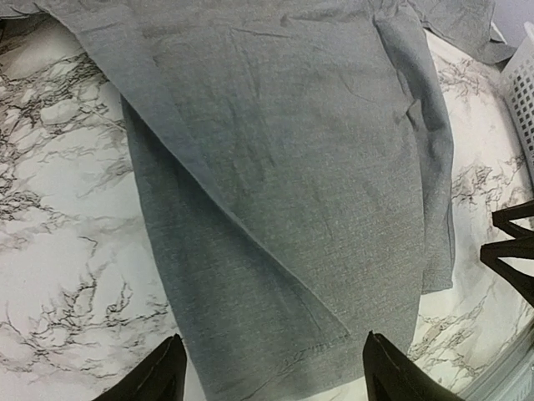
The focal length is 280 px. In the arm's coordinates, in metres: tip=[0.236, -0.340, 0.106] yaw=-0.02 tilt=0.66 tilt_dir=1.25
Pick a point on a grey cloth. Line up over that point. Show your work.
Grey cloth: at (289, 138)
Going straight down, the gripper lands at: (244, 311)
Error right in the picture ≈ 0.034 m
Error up in the picture ≈ 0.128 m
Picture right, in the arm's axes = (cos(yaw), sin(yaw)) = (cos(-0.02), sin(-0.02)) = (1.000, -0.020)
Picture up, in the arm's axes = (-sin(yaw), cos(yaw)) = (0.020, 1.000)
Move = error right * picture right + error up * picture up = 0.034 * (1.000, -0.020) + 0.128 * (0.020, 1.000) = (0.037, 0.127) m
Target = tip + move = (0.236, -0.340) + (0.037, 0.127) = (0.273, -0.213) m
Length of the move = sqrt(0.037^2 + 0.127^2) = 0.132 m
Lined up before the move (within 0.02 m)? 0.132 >= 0.02, so no
